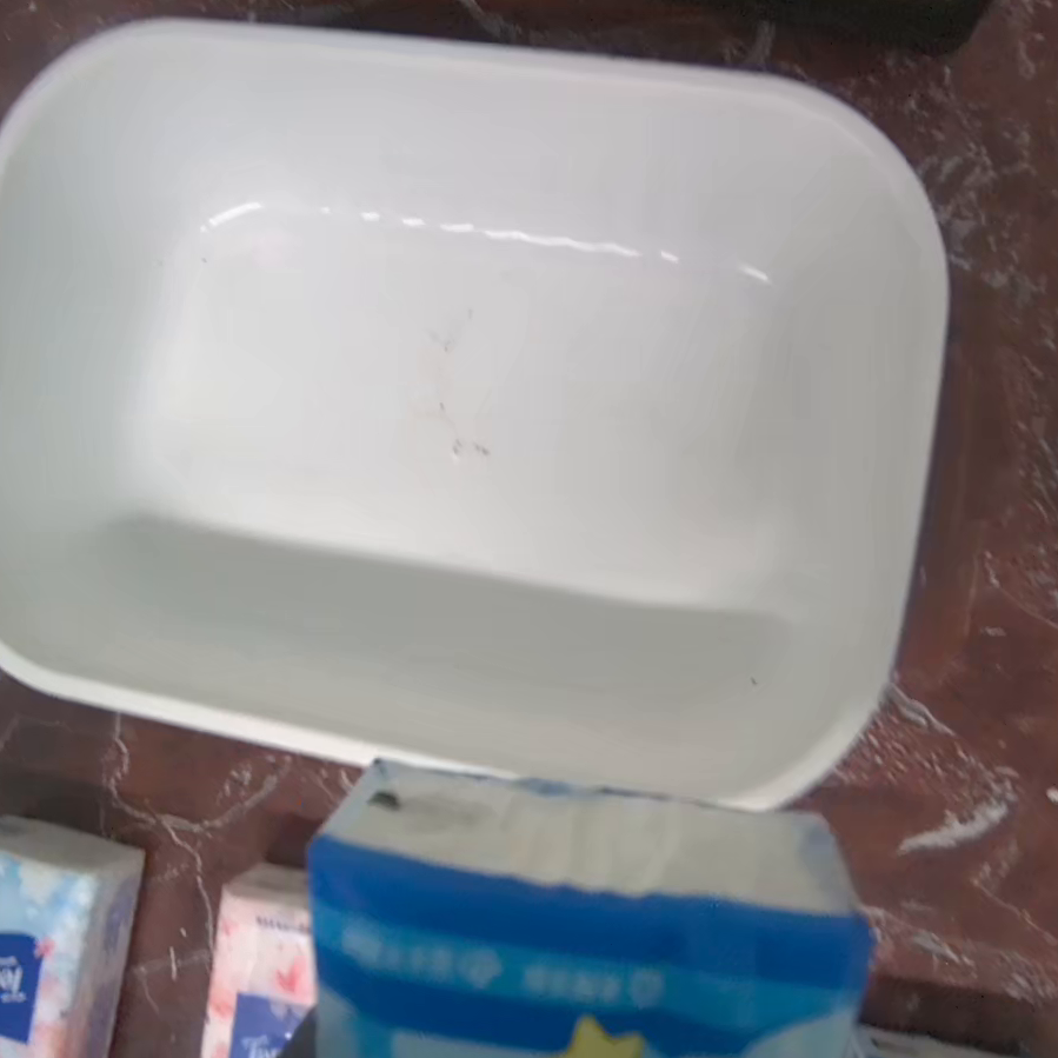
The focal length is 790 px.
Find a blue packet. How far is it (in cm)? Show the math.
Pixel: (594, 963)
Edges: (318, 1033), (850, 1033)
Size in pixels = 850 − 318 = 532 px
True size ≈ 4.6 cm
Distance = focal length × true size / size in pixels = 790 × 4.6 / 532 = 6.8 cm
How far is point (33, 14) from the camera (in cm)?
28.3
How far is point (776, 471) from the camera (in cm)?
24.1
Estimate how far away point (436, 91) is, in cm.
19.6
